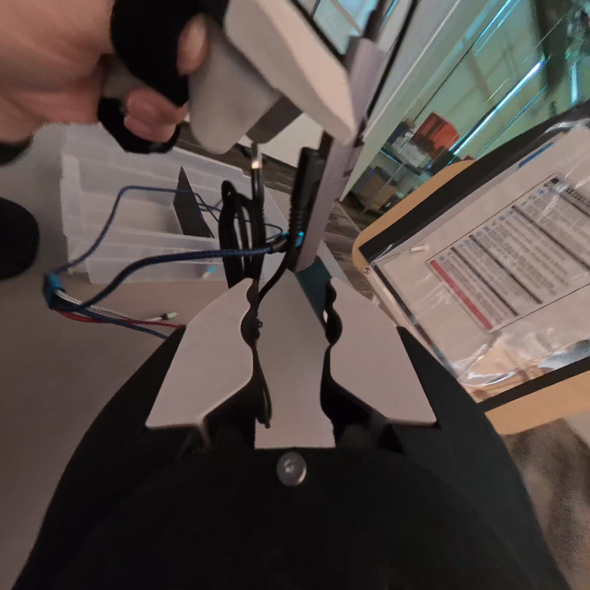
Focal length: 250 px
**Give the 3D distance separating the ribbed black plug located at (301, 190) and point (545, 237). Use cm. No need to be exact.**
Looks like 36 cm.

**camera to the ribbed black plug located at (301, 190) distance pls
Use cm. No need to be exact.**
I'd estimate 12 cm.

**Give me the range from the camera to point (53, 347). Use cm. No need to be exact.**
The depth is 25 cm.

**What depth would a depth sensor at the camera report for point (542, 50), in cm? No need to be exact.**
Looks like 354 cm.

**Depth comparison between point (78, 389) and point (545, 237): which is farther?**
Point (545, 237), it's more distant.

**Compare the depth of point (536, 101) and point (548, 371); which is closer to the camera?**
Point (548, 371) sits closer.

**Distance of point (369, 321) from the lens, in cm? No need to be exact.**
Around 10 cm.

**How far apart, point to point, are point (53, 347) and point (369, 321), in cm? No need to be exact.**
approx 31 cm

